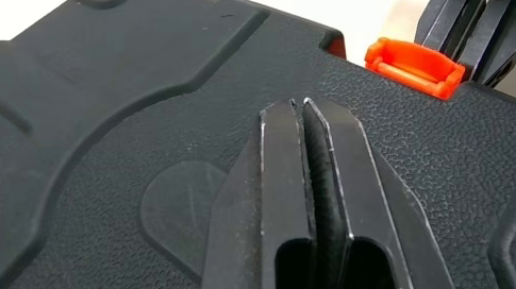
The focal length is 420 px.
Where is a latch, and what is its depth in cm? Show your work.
Pixel: (415, 66)
Endpoints: (369, 48), (460, 83)
Size in the image = √((460 − 369)² + (83 − 48)²) = 97 px
Physical size ≈ 3.0 cm
Depth = focal length × physical size ÷ size in the image = 420 × 3.0 ÷ 97 = 13.0 cm
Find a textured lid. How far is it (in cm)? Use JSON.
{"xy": [151, 197], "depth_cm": 10.9}
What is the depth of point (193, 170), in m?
0.11
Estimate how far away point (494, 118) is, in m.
0.12
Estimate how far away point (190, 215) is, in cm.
10.5
